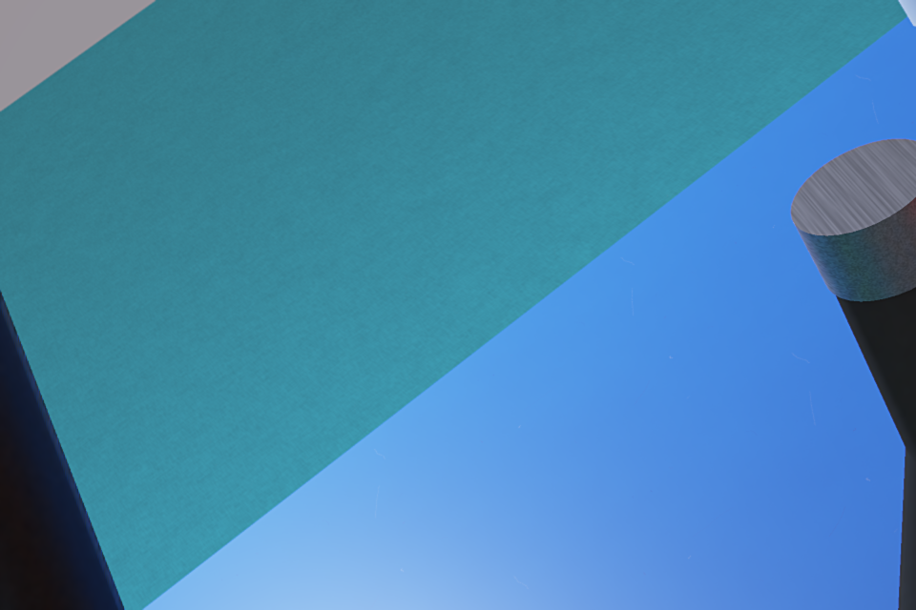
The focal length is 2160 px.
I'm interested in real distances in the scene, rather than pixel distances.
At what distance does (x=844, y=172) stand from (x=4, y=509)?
0.187m

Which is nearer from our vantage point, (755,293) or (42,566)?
(42,566)

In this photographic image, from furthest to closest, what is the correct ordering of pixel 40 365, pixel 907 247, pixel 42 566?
pixel 40 365 → pixel 42 566 → pixel 907 247

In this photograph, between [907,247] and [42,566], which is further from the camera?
[42,566]

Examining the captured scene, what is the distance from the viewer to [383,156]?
141.67 inches

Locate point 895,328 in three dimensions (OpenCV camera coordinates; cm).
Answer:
(8.6, 0.5, 42.6)

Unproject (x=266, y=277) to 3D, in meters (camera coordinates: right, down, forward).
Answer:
(-0.306, -0.044, 3.457)

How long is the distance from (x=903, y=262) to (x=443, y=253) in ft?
9.234

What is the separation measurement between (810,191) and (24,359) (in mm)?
173

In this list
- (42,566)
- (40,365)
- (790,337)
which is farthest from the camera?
(40,365)

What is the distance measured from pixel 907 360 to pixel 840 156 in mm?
43

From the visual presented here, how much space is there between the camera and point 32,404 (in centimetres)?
46.4

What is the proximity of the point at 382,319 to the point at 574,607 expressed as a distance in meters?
2.297

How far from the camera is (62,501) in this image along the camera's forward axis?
46.8 centimetres

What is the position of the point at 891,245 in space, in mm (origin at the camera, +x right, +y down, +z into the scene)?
(83, -11, 414)

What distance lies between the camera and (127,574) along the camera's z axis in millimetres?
2950

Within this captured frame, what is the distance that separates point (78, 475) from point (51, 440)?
9.278 feet

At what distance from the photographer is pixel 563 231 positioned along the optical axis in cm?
310.0

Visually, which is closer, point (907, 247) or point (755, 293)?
point (907, 247)

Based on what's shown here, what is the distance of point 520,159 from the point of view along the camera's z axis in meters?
3.343

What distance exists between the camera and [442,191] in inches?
133.49

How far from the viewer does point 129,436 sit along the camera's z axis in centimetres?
326.4

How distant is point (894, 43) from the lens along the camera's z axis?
109.9cm
